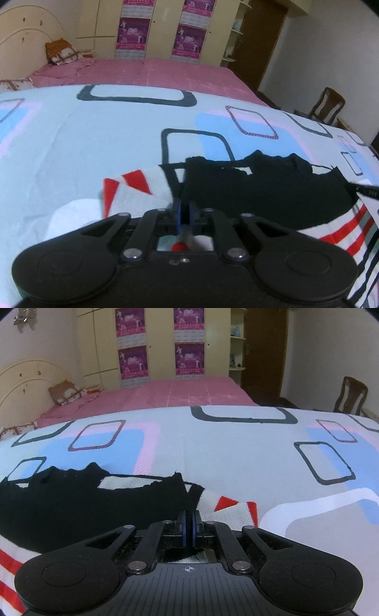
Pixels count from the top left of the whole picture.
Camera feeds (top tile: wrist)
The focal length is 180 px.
Operator: Camera-wise, the spot at (309, 95) or the patterned bed sheet located at (94, 146), which is closer?
A: the spot at (309, 95)
B: the patterned bed sheet located at (94, 146)
Robot: B: the patterned bed sheet located at (94, 146)
Operator: Give the 3D distance separating the spot at (309, 95) and the patterned bed sheet located at (94, 146).
A: 9.7 ft
B: 21.1 ft
Robot: A: 9.7 ft
Operator: The spot at (73, 37) is less than 2 ft from camera, true?
A: No
B: Yes
Robot: A: No
Operator: How far does the camera sit from the spot at (275, 53)?
A: 8.7 ft
B: 14.3 ft
Robot: A: 8.7 ft
Operator: What's the range from the camera to the spot at (255, 154)?
A: 2.8 ft
B: 1.6 ft
C: 0.9 ft
D: 4.9 ft
Robot: C: 0.9 ft
Operator: Out of the spot at (101, 55) and the spot at (229, 53), which one is the farther away?
A: the spot at (101, 55)
B: the spot at (229, 53)
Robot: B: the spot at (229, 53)
Operator: At what distance from the camera does the spot at (40, 150) appear, in feet?
Robot: 0.6 ft
